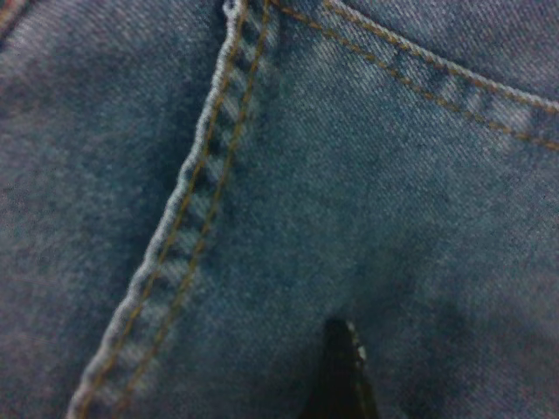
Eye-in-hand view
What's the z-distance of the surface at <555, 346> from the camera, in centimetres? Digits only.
10.7

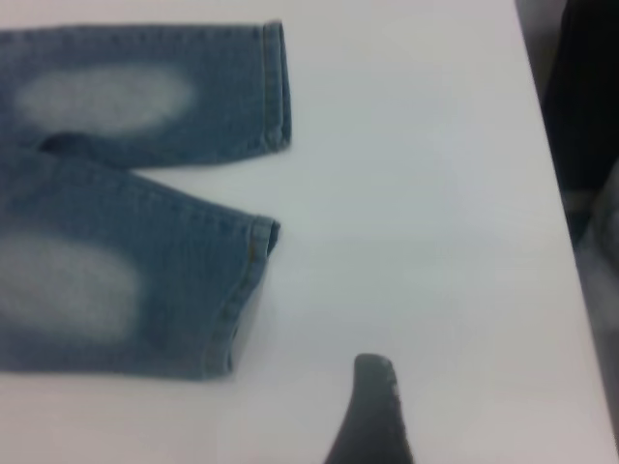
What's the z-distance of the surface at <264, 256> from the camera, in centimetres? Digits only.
45.8

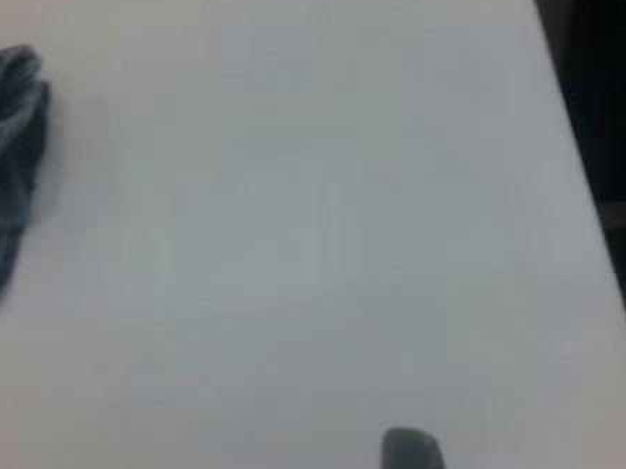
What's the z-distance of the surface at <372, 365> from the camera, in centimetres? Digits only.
44.2

